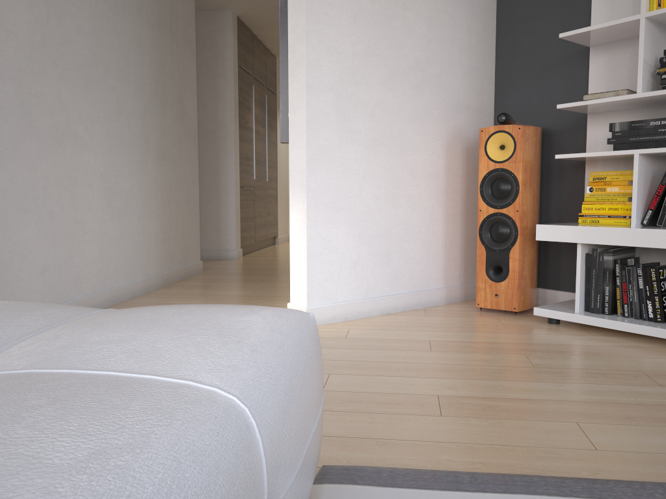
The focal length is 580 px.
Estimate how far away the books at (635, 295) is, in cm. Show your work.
Endpoints: (632, 266), (636, 319)
Real size ≈ 24.8 cm
Apparent size = sqrt((636 - 632)^2 + (319 - 266)^2) = 53 px
Depth = focal length * real size / apparent size = 580 * 24.8 / 53 = 271.4 cm
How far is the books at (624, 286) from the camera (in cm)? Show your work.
Endpoints: (626, 257), (626, 317)
Real size ≈ 28.5 cm
Apparent size = 317 - 257 = 60 px
Depth = focal length * real size / apparent size = 580 * 28.5 / 60 = 275.5 cm
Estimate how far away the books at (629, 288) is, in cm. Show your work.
Endpoints: (629, 258), (630, 317)
Real size ≈ 28.0 cm
Apparent size = sqrt((630 - 629)^2 + (317 - 258)^2) = 59 px
Depth = focal length * real size / apparent size = 580 * 28.0 / 59 = 275.3 cm
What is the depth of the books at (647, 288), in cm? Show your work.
Endpoints: (648, 262), (648, 320)
Real size ≈ 26.8 cm
Apparent size = 320 - 262 = 58 px
Depth = focal length * real size / apparent size = 580 * 26.8 / 58 = 268.0 cm
